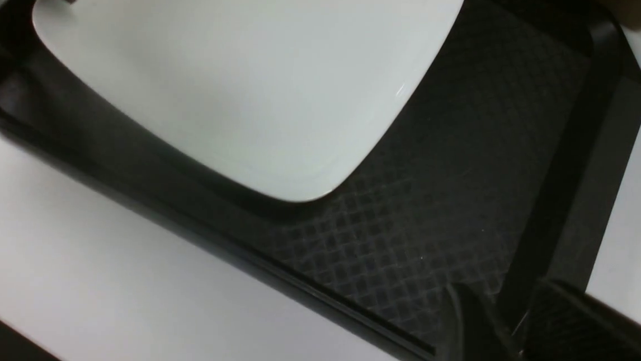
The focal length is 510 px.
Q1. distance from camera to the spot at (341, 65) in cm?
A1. 36.6 centimetres

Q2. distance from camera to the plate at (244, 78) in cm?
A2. 35.5 centimetres

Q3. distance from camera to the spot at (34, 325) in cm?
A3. 29.1 centimetres

